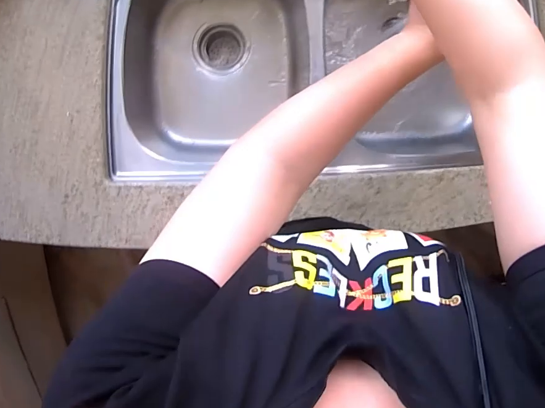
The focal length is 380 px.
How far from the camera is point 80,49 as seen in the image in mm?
506

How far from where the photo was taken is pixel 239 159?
304 mm

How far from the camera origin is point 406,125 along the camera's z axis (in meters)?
0.772

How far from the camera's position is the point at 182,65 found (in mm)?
686

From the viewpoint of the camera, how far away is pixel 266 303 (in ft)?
0.740

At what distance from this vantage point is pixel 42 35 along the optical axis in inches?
19.52
